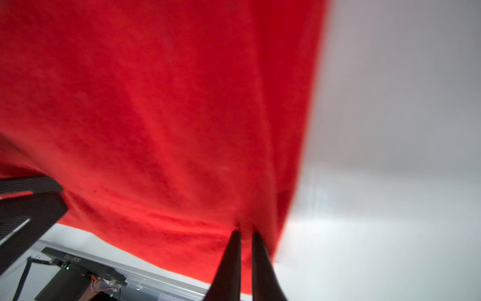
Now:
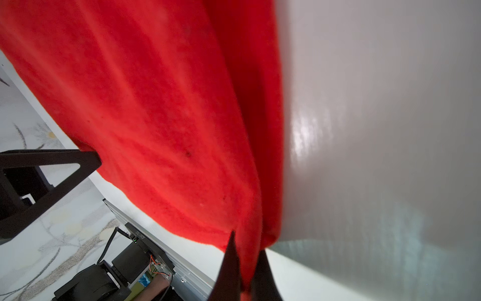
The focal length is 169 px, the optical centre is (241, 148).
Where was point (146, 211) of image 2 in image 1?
[128, 248]
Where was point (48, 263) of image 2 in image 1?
out of view
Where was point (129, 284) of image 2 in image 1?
out of view
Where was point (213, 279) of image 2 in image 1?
[186, 282]
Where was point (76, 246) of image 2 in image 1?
out of view
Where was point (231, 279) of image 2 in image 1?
on the gripper
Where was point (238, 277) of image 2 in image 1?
on the gripper
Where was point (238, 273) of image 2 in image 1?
on the gripper
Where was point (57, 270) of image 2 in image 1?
out of view
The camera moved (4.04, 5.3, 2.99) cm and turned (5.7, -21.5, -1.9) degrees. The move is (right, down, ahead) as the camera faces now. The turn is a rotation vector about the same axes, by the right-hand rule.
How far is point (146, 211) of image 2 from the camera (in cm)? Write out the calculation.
Match in image 1: (128, 248)
Lens distortion: small, but non-square pixels can throw off triangulation
Estimated depth: about 15.4 cm
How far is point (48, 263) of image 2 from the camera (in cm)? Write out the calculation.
Match in image 1: out of view, so can't triangulate
Estimated depth: about 52.7 cm
